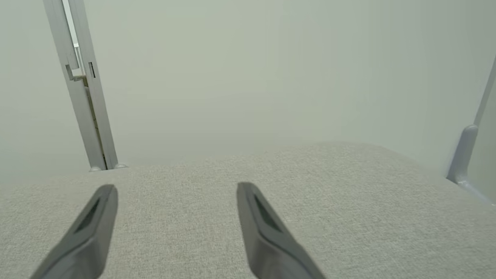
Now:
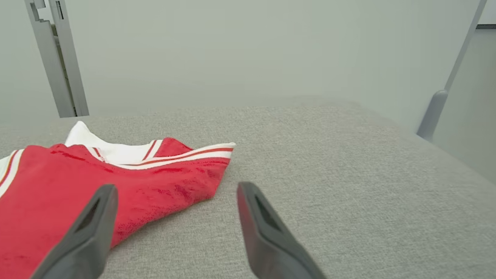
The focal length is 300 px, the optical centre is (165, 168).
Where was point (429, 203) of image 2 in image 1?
[471, 261]
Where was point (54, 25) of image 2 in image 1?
[87, 85]
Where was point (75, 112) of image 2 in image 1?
[106, 166]
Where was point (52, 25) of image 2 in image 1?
[85, 84]
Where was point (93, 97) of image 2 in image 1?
[123, 151]
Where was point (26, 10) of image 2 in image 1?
[61, 71]
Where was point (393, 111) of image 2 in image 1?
[422, 149]
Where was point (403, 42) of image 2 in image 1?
[425, 82]
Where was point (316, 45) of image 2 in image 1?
[337, 89]
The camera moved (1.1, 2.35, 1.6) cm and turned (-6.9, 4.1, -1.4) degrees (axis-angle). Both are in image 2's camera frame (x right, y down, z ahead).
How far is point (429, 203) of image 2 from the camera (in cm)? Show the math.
Match in image 1: (471, 261)
Lens distortion: too large to triangulate
Depth ≈ 25.7 cm
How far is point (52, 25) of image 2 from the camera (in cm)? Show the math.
Match in image 1: (85, 84)
Lens distortion: small
Corrected for the turn = (85, 84) rotated by (6.9, -4.1, 1.4) degrees = (60, 39)
Parallax in y = 39 − 25 = 14 px
Pixels from centre = 39 − 168 = -129 px
Depth = (focal length × move down − pixels from centre × move ahead) / parallax = (300 × 2.35 − (-129) × 1.6) / 14 = (705 − (-206.4)) / 14 = 911.4 / 14 = 65.1 cm
